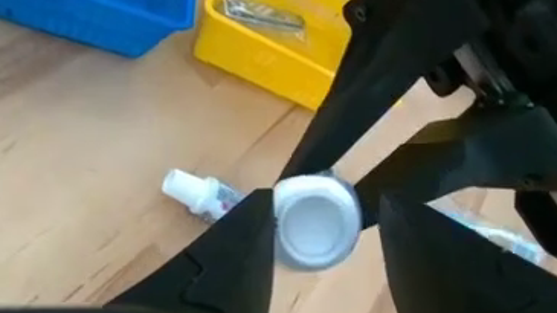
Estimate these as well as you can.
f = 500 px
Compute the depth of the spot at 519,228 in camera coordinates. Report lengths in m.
0.459 metres
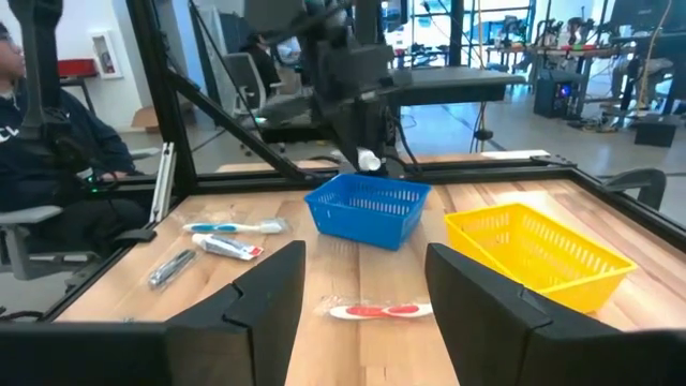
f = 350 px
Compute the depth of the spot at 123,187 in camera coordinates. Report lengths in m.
0.693 metres
